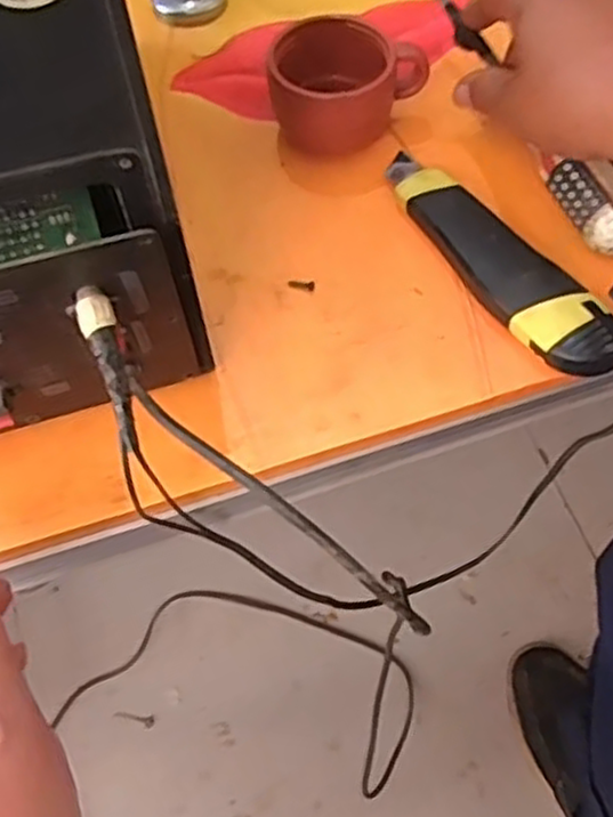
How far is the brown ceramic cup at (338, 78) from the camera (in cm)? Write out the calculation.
Opposite edges: (267, 80), (427, 80)
Actual span ~ 8.6 cm
Span in the image = 427 - 267 = 160 px
Focal length ~ 820 px
Distance = focal length * actual span / span in the image = 820 * 8.6 / 160 = 44.1 cm
